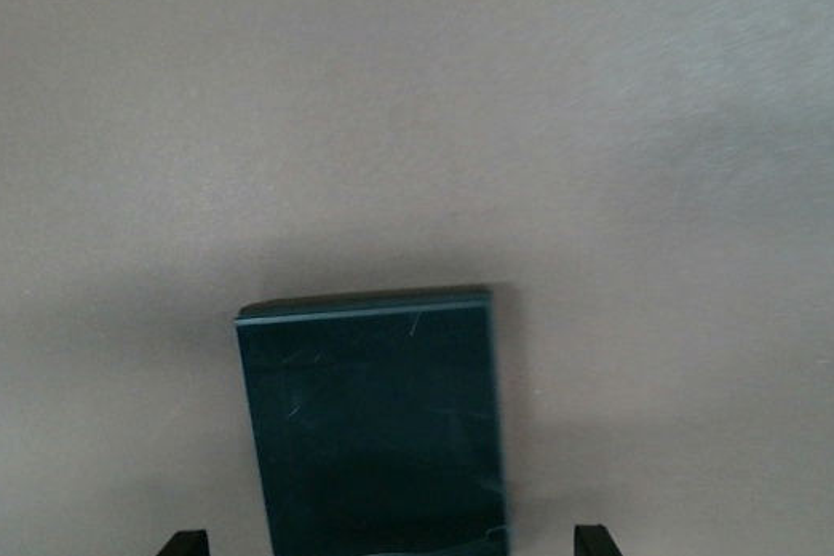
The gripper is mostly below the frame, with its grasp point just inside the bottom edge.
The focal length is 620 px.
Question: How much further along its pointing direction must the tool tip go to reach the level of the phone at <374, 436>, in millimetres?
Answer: 10

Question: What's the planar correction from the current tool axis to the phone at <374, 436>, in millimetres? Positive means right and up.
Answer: (-5, 25)

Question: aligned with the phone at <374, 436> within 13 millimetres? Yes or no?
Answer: no

